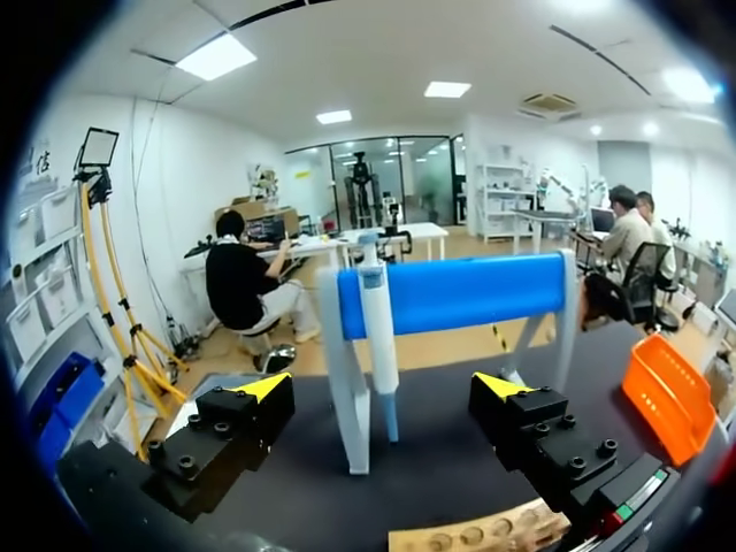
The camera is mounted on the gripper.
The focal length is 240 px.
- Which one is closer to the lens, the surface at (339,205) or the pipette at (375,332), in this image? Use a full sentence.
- In the depth comparison of the surface at (339,205) and the pipette at (375,332), the closer one is the pipette at (375,332).
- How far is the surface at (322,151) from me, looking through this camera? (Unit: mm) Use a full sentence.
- The surface at (322,151) sits 5047 mm from the camera.
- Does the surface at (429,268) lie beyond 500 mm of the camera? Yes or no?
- no
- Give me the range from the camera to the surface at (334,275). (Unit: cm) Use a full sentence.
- The surface at (334,275) sits 22.9 cm from the camera.
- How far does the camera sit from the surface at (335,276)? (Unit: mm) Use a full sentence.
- The depth of the surface at (335,276) is 228 mm.
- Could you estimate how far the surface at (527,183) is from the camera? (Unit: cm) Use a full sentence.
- The distance from the camera to the surface at (527,183) is 385.0 cm.
